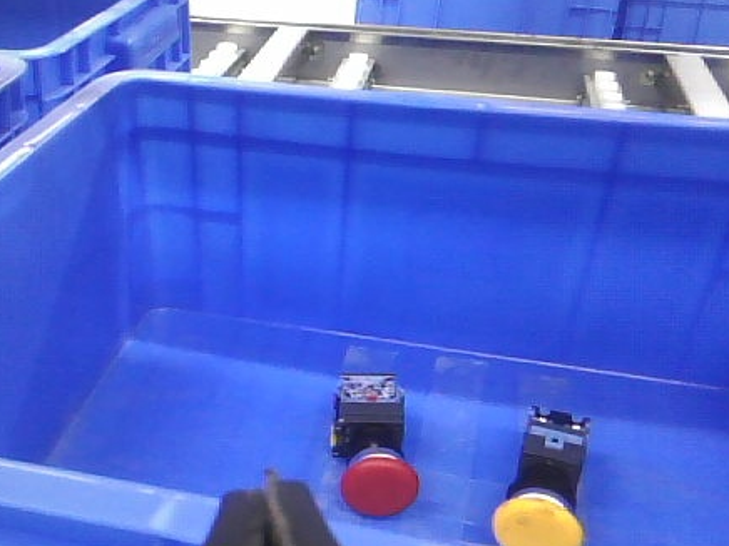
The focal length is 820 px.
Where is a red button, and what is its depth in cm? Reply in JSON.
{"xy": [380, 483], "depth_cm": 37.9}
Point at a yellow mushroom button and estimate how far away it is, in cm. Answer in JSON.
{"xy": [535, 526], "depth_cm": 35.4}
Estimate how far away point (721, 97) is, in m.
0.80
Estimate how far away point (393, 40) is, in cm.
91.5
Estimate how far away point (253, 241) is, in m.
0.48
